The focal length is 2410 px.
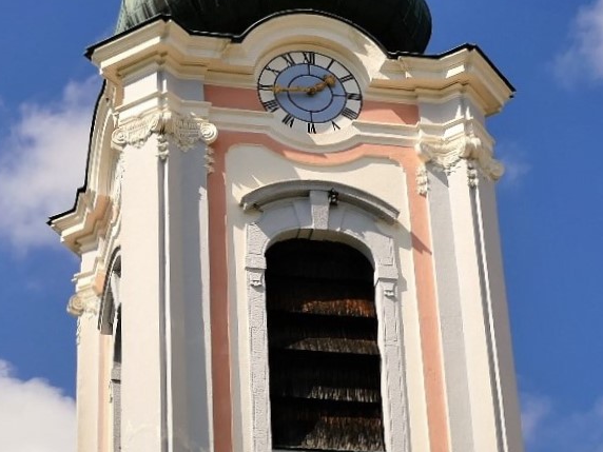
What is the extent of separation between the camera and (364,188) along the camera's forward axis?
76.4 feet

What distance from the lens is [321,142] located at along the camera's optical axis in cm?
2348

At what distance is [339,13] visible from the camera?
975 inches

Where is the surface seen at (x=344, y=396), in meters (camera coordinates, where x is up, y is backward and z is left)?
(-1.57, -22.30, -0.39)

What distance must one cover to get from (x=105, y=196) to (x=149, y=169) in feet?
8.17

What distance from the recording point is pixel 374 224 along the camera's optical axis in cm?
2315

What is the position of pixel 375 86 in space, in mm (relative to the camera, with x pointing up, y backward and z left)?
(1377, -23873, -736)

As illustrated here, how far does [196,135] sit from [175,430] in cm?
328

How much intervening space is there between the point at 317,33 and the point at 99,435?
4791mm

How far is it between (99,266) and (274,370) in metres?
4.04

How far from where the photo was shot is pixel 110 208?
82.3 ft

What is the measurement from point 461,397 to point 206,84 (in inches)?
159

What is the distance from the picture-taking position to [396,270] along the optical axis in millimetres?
22885

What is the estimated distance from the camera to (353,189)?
23.3 m

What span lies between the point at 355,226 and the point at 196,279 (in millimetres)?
1798

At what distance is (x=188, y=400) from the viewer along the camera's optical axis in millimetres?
21472

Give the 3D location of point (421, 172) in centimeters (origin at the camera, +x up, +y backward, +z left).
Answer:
(52, -2349, -116)

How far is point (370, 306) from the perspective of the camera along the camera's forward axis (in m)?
22.8
